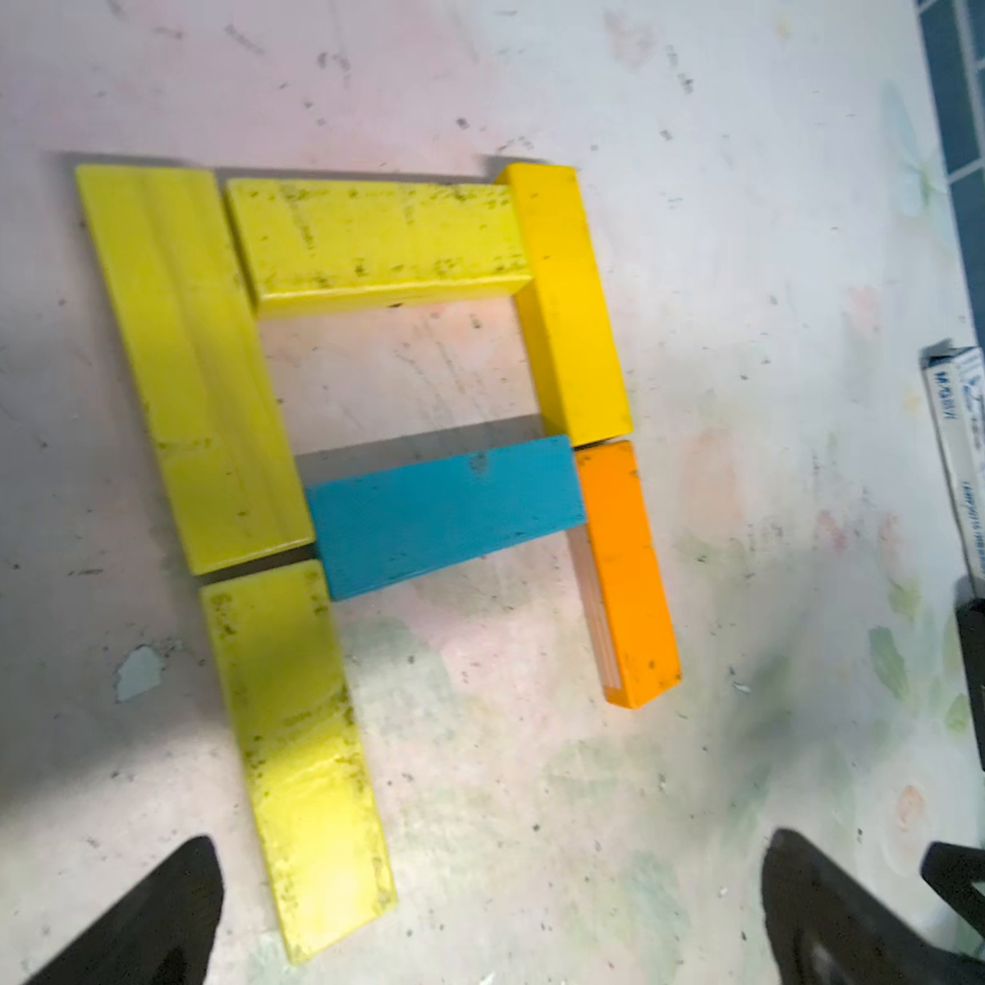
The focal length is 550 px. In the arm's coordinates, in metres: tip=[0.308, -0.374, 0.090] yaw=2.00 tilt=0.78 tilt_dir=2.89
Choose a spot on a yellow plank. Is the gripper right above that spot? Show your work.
Yellow plank: at (309, 751)
Going straight down, the gripper lands at: (370, 754)
Offset right in the image ≈ -0.016 m
Offset up in the image ≈ 0.004 m
Image right, in the arm's axes = (cos(yaw), sin(yaw)) = (cos(2.00), sin(2.00)) = (-0.416, 0.909)
Image up, in the arm's axes = (-sin(yaw), cos(yaw)) = (-0.909, -0.416)
Move = offset right × image right + offset up × image up = -0.016 × (-0.416, 0.909) + 0.004 × (-0.909, -0.416) = (0.003, -0.016) m
New position = tip + move = (0.308, -0.374) + (0.003, -0.016) = (0.311, -0.390) m
Length of the move = √(0.003² + (-0.016)²) = 0.016 m
Lined up (within 0.02 m)? 0.016 < 0.02, so yes
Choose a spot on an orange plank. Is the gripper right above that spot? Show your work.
Orange plank: at (630, 573)
Going straight down, the gripper lands at: (370, 754)
Offset right in the image ≈ 0.095 m
Offset up in the image ≈ 0.046 m
Image right, in the arm's axes = (cos(yaw), sin(yaw)) = (cos(2.00), sin(2.00)) = (-0.416, 0.909)
Image up, in the arm's axes = (-sin(yaw), cos(yaw)) = (-0.909, -0.416)
Move = offset right × image right + offset up × image up = 0.095 × (-0.416, 0.909) + 0.046 × (-0.909, -0.416) = (-0.081, 0.067) m
New position = tip + move = (0.308, -0.374) + (-0.081, 0.067) = (0.227, -0.307) m
Length of the move = √((-0.081)² + 0.067²) = 0.105 m
Lined up (within 0.02 m)? 0.105 ≥ 0.02, so no
